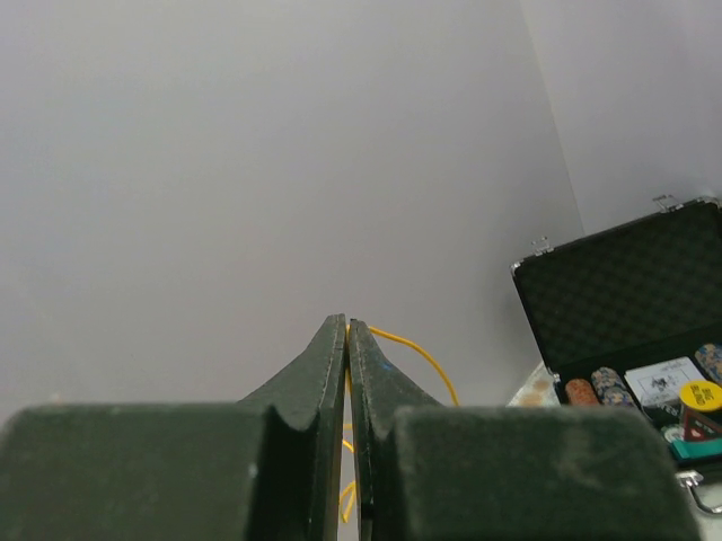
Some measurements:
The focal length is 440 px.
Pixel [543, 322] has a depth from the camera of 72.7 centimetres.
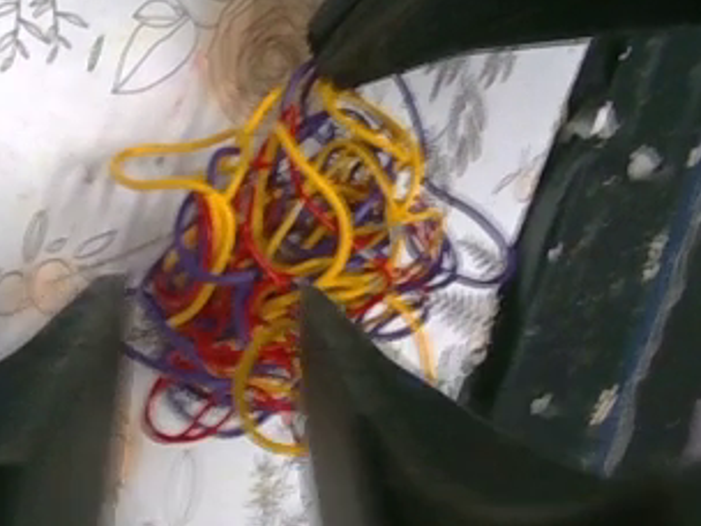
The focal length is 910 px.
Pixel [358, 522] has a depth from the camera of 9.4 centimetres.
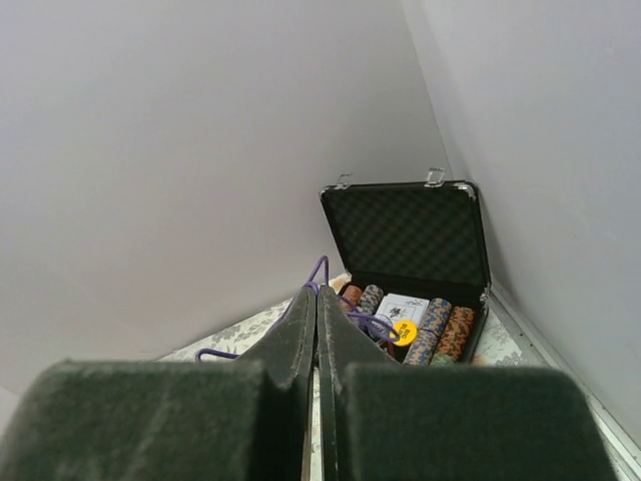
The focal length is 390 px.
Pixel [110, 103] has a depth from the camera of 65.7 centimetres.
